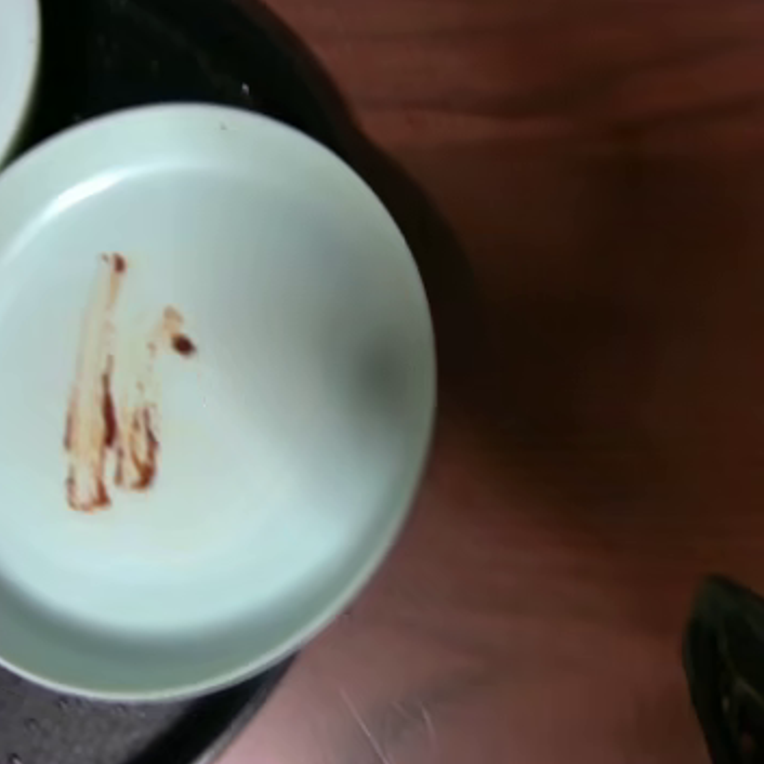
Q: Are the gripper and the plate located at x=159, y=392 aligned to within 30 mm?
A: No.
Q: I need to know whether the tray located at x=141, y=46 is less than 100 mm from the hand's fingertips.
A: No.
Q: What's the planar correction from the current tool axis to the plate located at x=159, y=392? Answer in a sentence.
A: To center the plate located at x=159, y=392 on the tool axis, the gripper moves 55 mm to the left and 27 mm down.
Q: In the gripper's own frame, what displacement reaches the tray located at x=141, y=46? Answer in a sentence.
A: Measured from the fingertips in gripper coordinates, the tray located at x=141, y=46 lies 72 mm to the left, 76 mm up and 218 mm forward.
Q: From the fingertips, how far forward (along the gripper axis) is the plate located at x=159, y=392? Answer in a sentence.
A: Along the tool axis, the plate located at x=159, y=392 sits beyond the tool tip by 131 mm.
